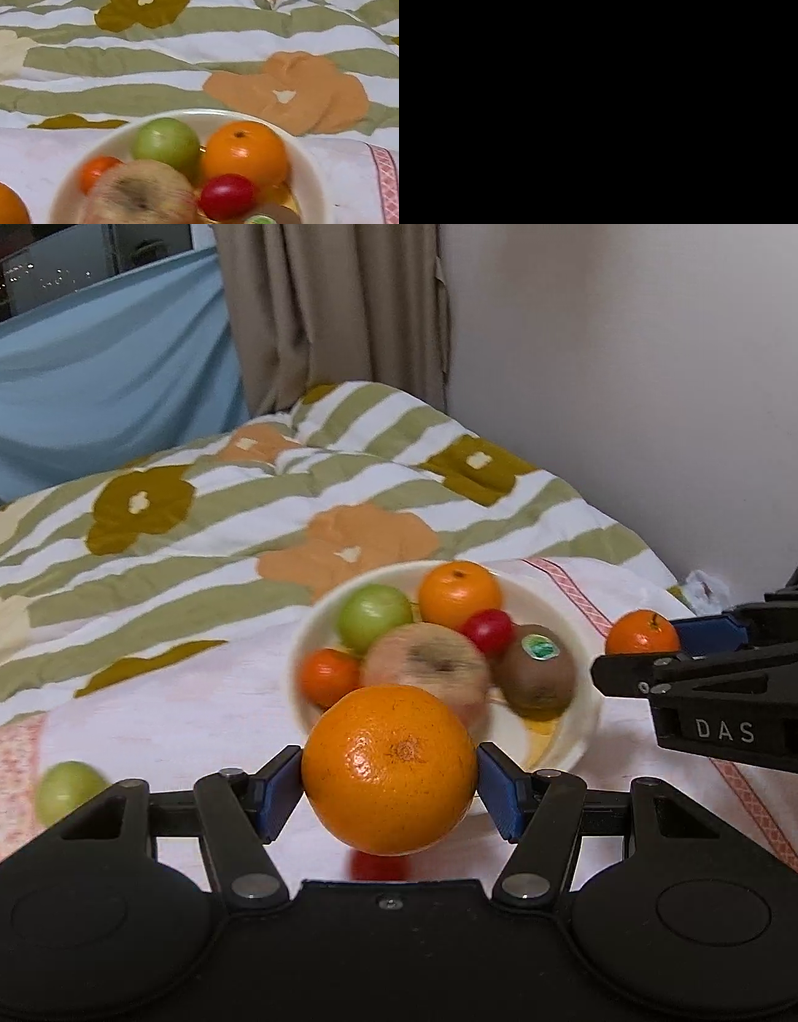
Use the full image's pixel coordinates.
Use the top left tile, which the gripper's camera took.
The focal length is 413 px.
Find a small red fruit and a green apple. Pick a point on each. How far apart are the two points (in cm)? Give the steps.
Small red fruit: pixel (228, 196), depth ~ 25.4 cm
Green apple: pixel (166, 147), depth ~ 29.5 cm
Offset across the image ~ 5.7 cm
Depth offset = 29.5 - 25.4 = 4.1 cm
Total distance = sqrt(offset across the image**2 + depth offset**2) = sqrt(5.7**2 + 4.1**2) = 7.0 cm
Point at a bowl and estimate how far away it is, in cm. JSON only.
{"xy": [319, 180], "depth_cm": 28.5}
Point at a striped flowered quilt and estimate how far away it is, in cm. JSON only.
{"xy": [153, 47], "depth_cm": 81.9}
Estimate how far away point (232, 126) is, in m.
0.295
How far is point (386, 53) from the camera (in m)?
0.746
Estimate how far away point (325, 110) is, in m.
0.666
